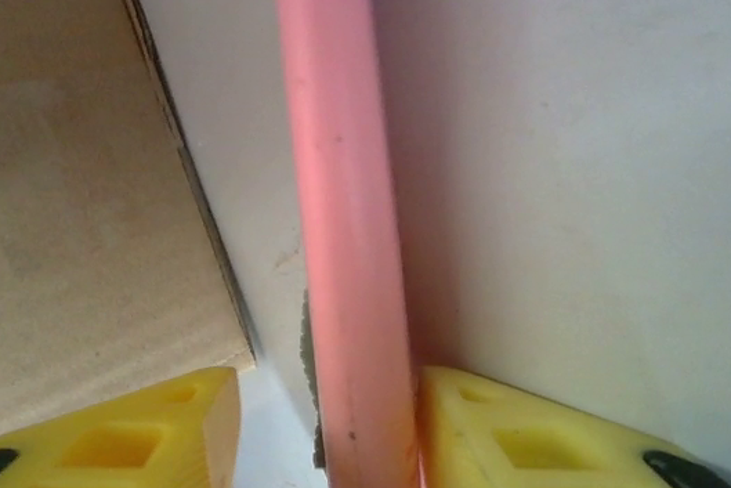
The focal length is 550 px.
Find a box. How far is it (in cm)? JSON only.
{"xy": [18, 97], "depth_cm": 13.1}
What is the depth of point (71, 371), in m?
0.133
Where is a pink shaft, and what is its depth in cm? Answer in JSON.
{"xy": [332, 71], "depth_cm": 6.8}
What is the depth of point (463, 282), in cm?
8.1
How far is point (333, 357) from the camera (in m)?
0.073
